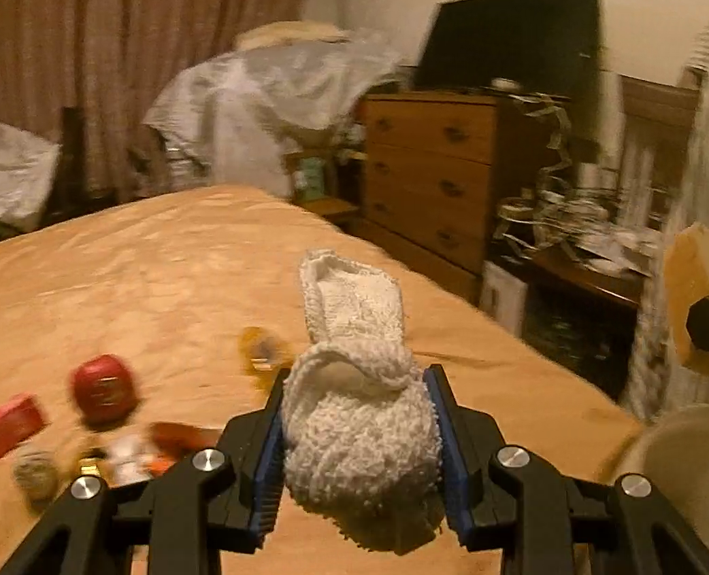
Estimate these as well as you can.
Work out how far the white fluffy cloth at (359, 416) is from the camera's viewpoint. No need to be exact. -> 0.09 m from the camera.
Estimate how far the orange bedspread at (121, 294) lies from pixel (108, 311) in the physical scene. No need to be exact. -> Close to 0.06 m.
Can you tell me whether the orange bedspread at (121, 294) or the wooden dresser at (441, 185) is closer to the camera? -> Should be the orange bedspread.
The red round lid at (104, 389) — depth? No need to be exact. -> It's 0.37 m away.
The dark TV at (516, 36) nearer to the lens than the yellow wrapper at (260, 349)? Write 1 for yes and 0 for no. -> 0
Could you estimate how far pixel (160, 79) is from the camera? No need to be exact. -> Maybe 2.12 m.
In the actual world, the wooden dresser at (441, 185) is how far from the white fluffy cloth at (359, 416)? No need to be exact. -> About 1.47 m.
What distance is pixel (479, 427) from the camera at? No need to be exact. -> I'd estimate 0.09 m.
